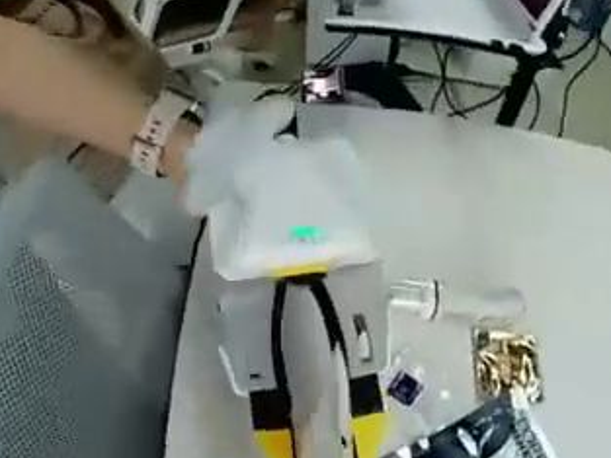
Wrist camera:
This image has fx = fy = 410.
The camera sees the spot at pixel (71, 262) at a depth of 261 mm.
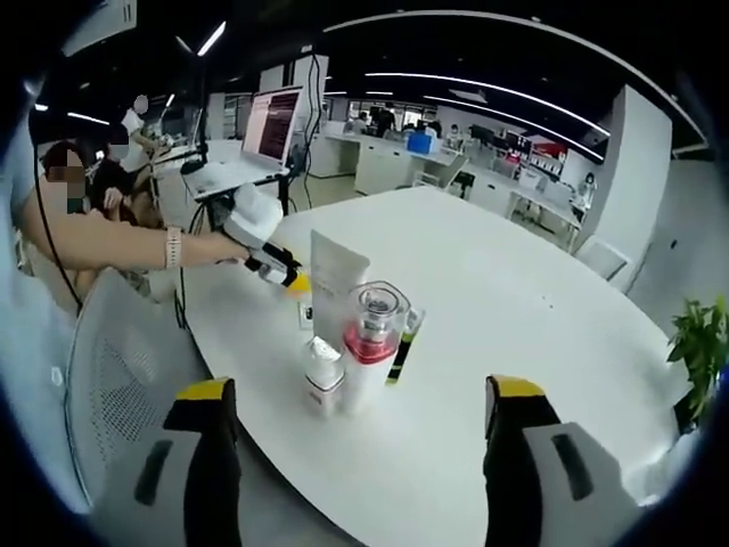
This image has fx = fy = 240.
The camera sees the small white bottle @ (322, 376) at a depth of 184 mm.
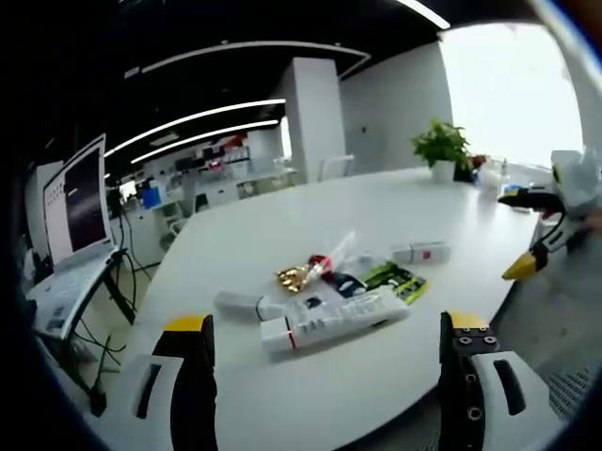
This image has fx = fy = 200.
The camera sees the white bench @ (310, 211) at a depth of 693 mm.
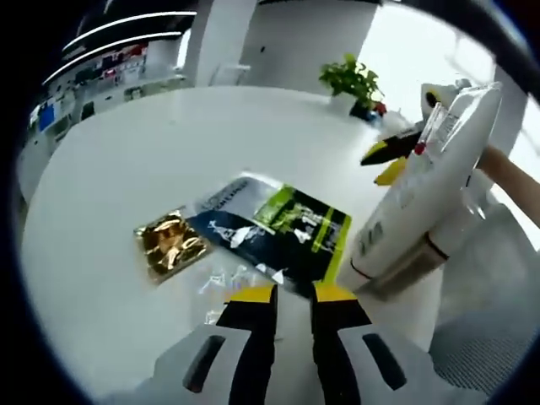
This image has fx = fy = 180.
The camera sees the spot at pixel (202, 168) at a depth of 220 mm.
